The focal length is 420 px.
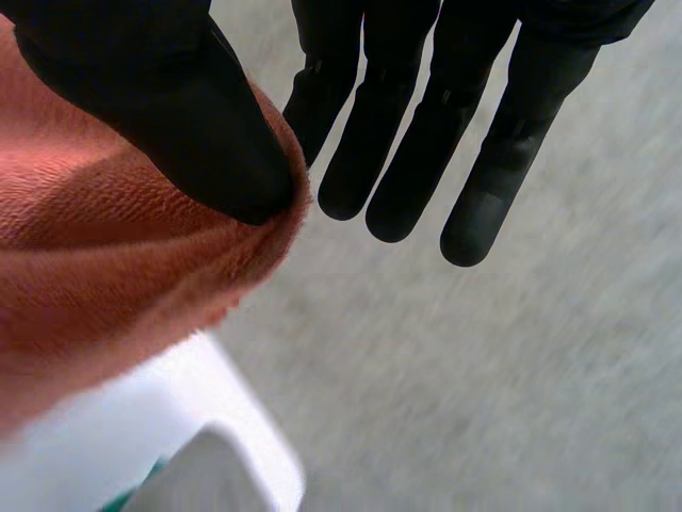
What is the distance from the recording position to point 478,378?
672 mm

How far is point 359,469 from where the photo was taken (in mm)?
717

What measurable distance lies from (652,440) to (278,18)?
2.883 feet

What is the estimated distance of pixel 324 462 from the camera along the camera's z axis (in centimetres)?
72.6

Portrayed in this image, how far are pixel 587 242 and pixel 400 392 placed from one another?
373 millimetres

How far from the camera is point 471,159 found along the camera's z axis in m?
0.642

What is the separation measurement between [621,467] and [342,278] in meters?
0.528

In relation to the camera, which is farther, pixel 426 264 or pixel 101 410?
pixel 426 264

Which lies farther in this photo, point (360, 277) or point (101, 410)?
point (360, 277)

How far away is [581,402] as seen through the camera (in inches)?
25.64

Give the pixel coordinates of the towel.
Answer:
(97,277)

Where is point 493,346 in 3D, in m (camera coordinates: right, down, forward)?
(0.248, 0.148, 0.664)

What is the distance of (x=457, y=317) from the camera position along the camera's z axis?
2.192ft

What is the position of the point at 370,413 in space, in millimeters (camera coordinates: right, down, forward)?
(55, 270, 705)

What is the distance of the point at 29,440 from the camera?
0.368m

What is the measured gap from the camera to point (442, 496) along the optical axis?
2.296ft

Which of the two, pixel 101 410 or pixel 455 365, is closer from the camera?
pixel 101 410

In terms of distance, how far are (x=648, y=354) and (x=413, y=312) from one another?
35.6cm
